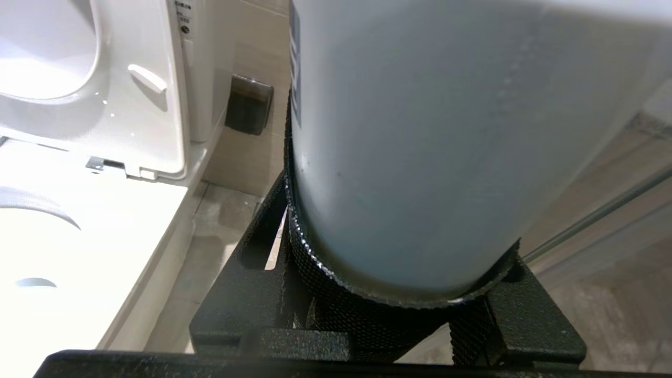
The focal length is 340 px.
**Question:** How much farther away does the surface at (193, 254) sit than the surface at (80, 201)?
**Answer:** 0.428 meters

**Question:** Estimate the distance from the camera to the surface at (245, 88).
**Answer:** 0.764 meters

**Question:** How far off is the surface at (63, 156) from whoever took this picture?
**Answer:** 0.525 meters

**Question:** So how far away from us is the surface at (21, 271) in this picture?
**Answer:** 0.576 meters

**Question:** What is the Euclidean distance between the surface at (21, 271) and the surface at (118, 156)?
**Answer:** 0.283 meters

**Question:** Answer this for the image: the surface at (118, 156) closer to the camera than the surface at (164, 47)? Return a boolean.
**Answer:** False

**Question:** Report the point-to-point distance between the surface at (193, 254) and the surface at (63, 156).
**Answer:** 0.462 meters

